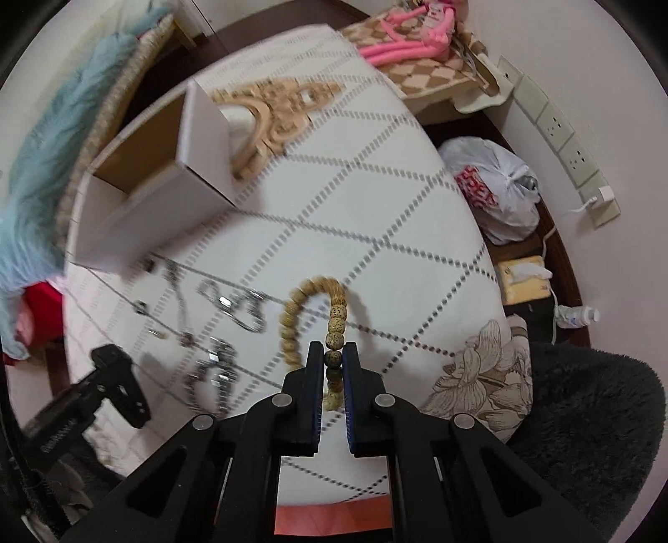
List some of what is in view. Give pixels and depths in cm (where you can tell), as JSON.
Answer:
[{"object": "plastic bag", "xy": [496, 192], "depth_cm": 40.1}, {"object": "wooden bead bracelet", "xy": [311, 309]}]

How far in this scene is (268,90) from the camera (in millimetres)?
219

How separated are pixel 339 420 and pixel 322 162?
0.619 ft

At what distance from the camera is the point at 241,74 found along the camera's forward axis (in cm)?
23.9

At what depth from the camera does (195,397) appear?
17.6 cm

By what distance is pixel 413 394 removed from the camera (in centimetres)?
14.7

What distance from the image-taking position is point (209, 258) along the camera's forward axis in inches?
7.59

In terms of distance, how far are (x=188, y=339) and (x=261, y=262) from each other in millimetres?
91

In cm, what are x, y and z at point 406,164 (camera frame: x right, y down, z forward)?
(5.5, -8.9, 17.3)

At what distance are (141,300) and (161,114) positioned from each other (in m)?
0.188

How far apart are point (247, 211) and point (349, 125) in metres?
0.112

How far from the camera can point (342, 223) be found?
175mm

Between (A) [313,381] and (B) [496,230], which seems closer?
(A) [313,381]

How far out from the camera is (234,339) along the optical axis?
176mm

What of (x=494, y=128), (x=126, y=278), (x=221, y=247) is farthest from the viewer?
(x=494, y=128)

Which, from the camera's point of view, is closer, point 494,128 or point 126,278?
point 126,278

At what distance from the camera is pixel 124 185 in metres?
0.225

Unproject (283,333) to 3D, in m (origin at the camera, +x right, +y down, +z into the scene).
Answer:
(-0.032, 0.033, 0.167)
